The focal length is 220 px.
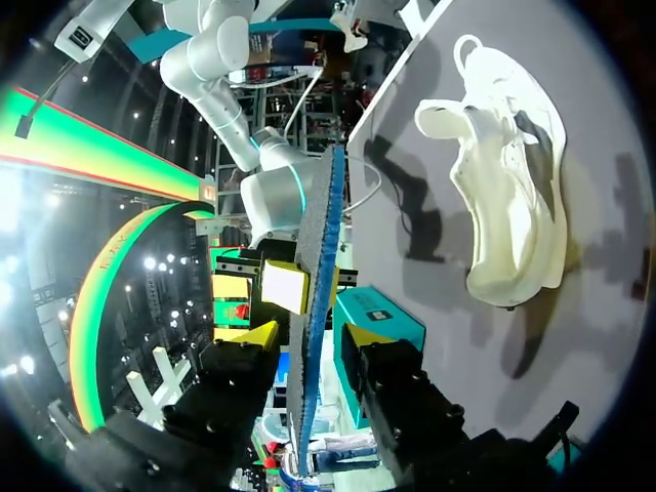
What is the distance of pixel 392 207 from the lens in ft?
1.848

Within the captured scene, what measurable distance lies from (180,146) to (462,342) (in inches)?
278.76

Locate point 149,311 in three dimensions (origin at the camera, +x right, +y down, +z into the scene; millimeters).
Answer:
(-4222, 1616, 3922)

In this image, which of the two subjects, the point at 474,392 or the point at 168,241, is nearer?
the point at 474,392

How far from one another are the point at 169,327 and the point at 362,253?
6.076 m

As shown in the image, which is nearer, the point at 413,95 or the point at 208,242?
the point at 413,95

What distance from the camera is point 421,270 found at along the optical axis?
1.400 ft

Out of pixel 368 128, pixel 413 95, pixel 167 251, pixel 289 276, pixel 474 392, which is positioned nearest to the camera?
pixel 289 276

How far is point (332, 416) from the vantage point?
450.5 cm

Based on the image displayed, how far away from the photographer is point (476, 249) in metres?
0.167

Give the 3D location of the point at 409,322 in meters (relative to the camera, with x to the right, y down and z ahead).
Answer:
(0.199, 0.172, 0.437)

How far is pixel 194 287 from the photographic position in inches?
232.25

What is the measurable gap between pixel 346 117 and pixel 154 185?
182.13 inches

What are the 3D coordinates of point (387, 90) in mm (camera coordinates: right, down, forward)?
(189, -437, 478)

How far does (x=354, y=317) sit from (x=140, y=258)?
216.83 inches

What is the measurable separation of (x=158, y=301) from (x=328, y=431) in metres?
5.688

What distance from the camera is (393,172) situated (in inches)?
21.08

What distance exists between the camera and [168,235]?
4.905m

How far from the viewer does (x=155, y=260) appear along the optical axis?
4.375 metres

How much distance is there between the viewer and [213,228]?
6444 mm

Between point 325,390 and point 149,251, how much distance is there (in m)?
5.666

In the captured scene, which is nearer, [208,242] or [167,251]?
[167,251]

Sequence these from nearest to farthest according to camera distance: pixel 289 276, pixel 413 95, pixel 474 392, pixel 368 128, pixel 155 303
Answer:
1. pixel 289 276
2. pixel 474 392
3. pixel 413 95
4. pixel 368 128
5. pixel 155 303
